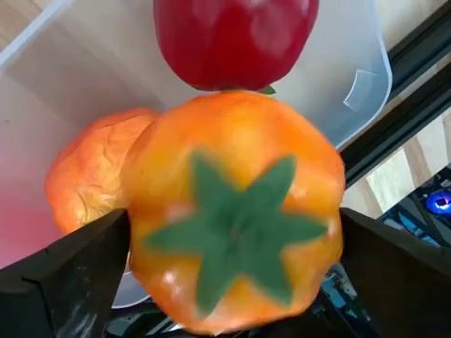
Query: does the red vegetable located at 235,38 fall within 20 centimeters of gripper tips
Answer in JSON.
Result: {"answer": true}
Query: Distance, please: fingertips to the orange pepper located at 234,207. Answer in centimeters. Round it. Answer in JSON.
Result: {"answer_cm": 3}
